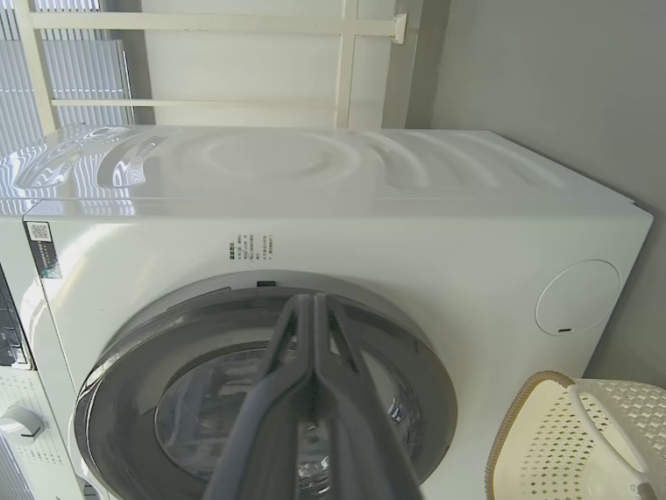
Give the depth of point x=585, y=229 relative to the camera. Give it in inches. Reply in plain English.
I'd estimate 18.2 inches.

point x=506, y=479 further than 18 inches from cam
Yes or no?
yes

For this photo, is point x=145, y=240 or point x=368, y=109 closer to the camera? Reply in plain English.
Going with point x=145, y=240.

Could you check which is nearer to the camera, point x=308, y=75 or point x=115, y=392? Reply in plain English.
Point x=115, y=392 is closest.

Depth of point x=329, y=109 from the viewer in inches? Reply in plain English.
About 45.3 inches from the camera.

